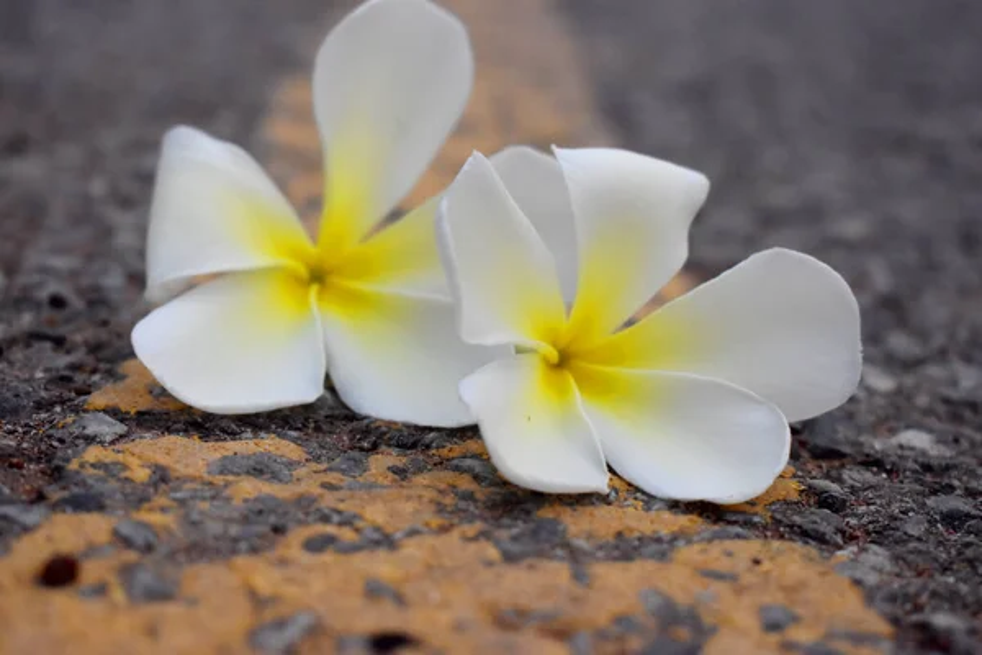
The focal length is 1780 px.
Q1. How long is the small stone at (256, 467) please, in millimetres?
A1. 14 mm

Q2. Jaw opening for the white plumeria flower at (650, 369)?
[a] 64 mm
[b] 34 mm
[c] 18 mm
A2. [a]

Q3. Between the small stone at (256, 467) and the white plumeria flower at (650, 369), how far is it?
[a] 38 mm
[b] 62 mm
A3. [b]

